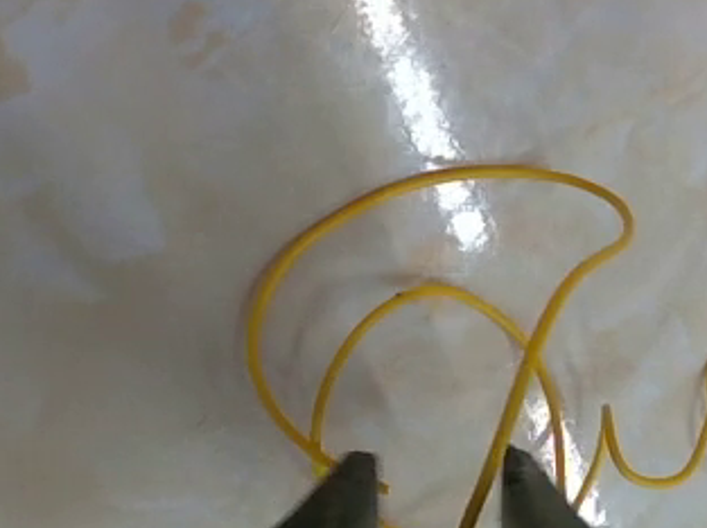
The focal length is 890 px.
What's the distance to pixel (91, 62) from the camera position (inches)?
The depth is 5.2 in.
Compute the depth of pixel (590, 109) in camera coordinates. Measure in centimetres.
16.4 cm or so.
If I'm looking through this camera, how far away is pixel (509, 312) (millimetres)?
Roughly 172 mm from the viewpoint.
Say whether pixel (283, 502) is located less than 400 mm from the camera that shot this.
Yes.
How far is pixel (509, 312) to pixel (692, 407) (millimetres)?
About 59 mm apart.
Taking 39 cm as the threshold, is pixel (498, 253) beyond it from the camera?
No.
